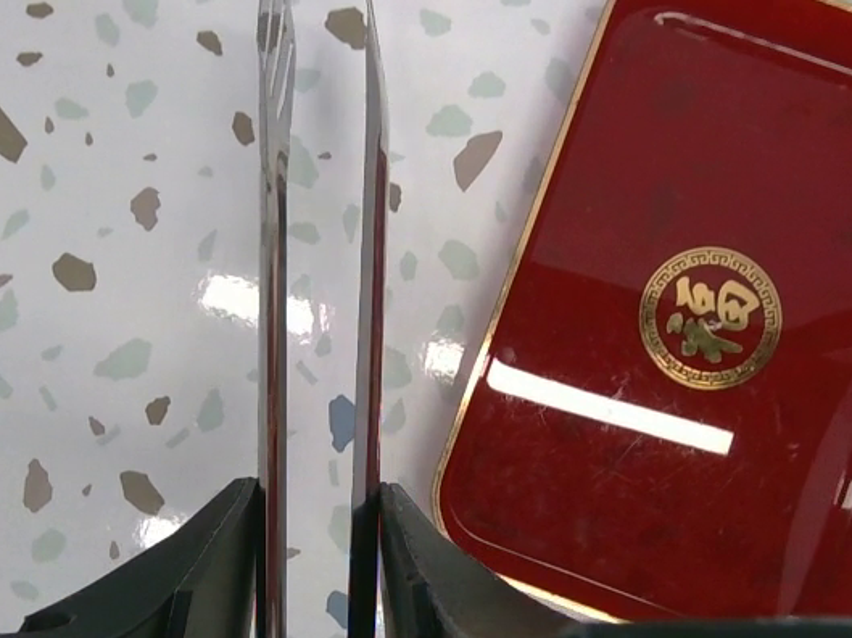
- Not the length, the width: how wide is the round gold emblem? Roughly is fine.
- 5 cm.
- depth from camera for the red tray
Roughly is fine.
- 24 cm.
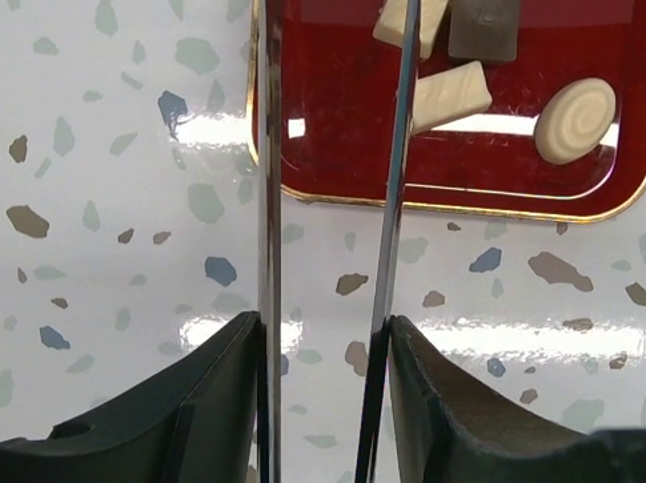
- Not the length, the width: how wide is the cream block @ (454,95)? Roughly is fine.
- 2 cm.
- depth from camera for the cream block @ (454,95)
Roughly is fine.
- 21 cm.
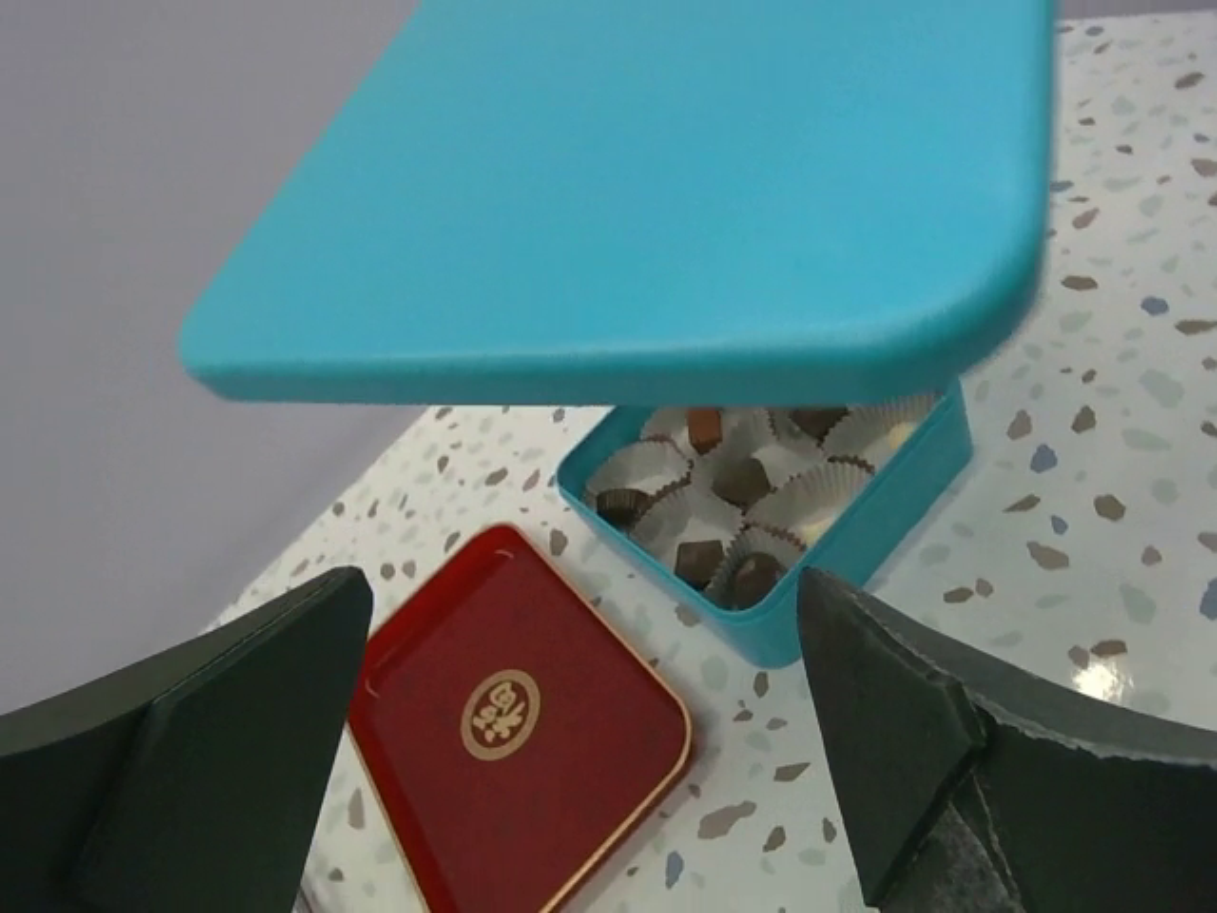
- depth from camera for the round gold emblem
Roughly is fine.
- 45 cm.
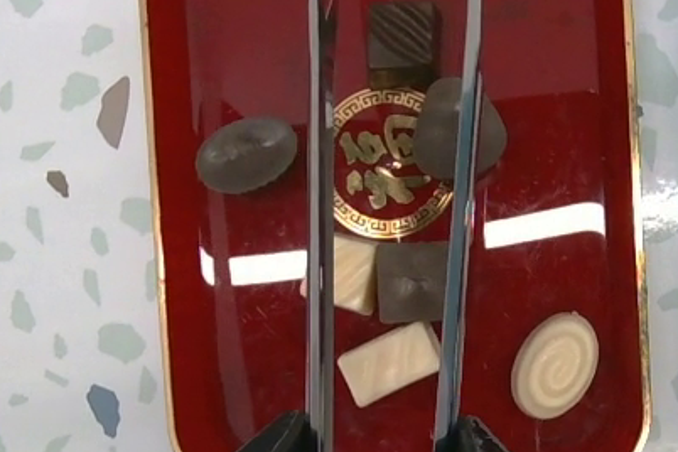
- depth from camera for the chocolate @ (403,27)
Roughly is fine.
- 22 cm.
